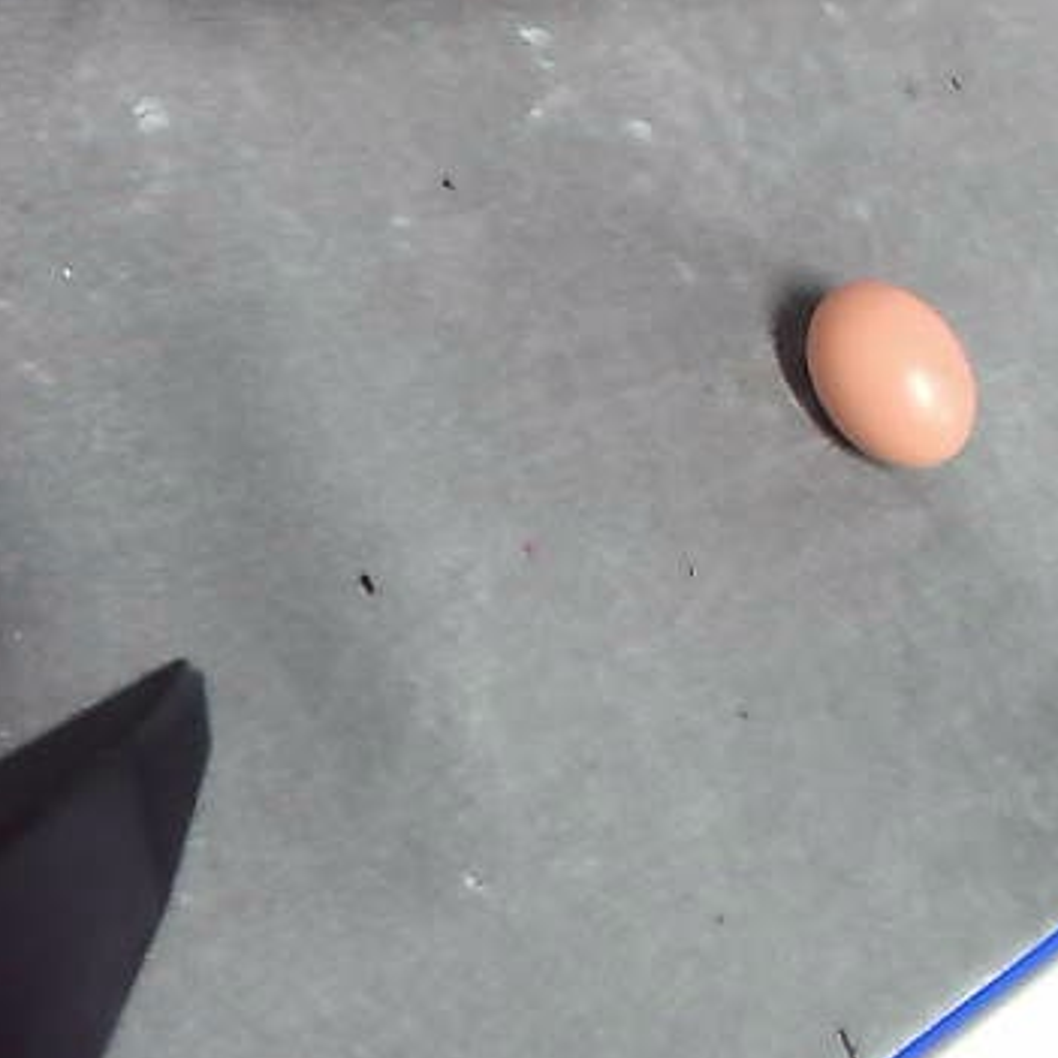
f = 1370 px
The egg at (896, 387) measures 5 cm across.
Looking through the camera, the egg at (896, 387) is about 39 cm away.
